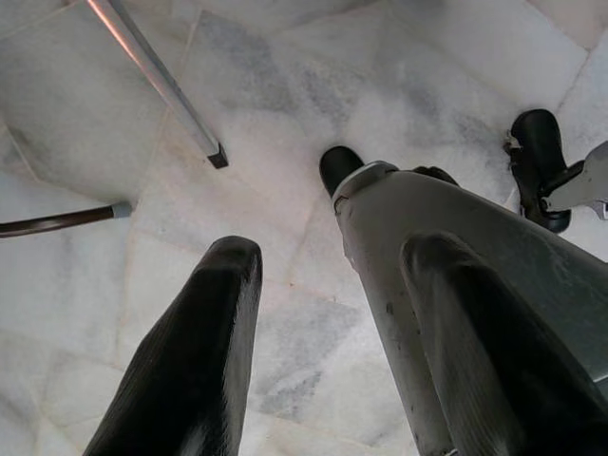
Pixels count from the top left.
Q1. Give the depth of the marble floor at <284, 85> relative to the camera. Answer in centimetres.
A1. 58.5 cm

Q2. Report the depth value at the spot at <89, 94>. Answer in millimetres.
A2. 593 mm

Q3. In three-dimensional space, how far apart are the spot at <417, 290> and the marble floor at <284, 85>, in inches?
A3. 21.5 in

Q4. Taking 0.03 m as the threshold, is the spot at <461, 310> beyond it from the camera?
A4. yes

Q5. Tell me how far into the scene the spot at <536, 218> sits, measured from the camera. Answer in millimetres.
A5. 587 mm

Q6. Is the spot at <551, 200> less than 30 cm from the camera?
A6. no

